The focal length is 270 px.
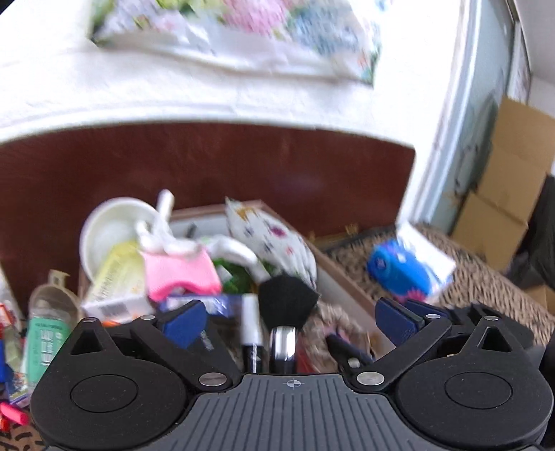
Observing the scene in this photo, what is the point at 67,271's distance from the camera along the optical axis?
279mm

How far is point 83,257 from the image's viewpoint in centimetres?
22.2

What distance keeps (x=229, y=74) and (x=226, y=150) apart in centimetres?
10.9

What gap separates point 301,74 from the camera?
0.364 meters

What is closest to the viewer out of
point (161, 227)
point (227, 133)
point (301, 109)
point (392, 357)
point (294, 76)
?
point (392, 357)

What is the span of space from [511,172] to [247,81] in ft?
4.131

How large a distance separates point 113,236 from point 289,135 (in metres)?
0.283

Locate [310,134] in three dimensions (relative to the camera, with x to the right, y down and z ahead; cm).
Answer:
(5.2, -14.6, 41.1)

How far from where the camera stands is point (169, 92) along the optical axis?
287mm

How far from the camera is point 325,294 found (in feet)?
0.995

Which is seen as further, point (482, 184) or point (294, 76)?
point (482, 184)

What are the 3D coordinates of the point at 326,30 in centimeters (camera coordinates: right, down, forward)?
(6.6, -28.0, 30.6)

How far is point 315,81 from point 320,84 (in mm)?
12

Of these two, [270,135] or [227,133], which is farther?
[270,135]

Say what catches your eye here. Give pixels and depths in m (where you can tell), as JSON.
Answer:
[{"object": "white-capped tube", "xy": [251, 316], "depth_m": 0.199}, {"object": "black makeup brush", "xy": [286, 299]}]

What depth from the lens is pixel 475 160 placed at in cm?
103.2

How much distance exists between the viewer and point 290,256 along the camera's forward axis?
0.277 metres

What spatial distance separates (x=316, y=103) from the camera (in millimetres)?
422
